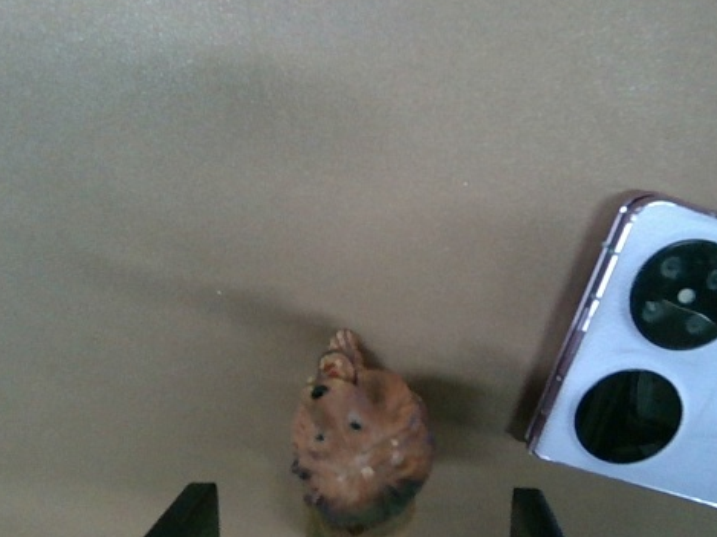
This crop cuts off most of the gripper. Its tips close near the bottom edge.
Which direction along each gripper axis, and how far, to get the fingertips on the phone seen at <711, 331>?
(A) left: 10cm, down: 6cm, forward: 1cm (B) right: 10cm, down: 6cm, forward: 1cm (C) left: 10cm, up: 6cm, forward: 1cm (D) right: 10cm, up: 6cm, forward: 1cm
(D) right: 10cm, up: 6cm, forward: 1cm
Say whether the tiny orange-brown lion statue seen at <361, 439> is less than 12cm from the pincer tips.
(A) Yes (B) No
(A) Yes
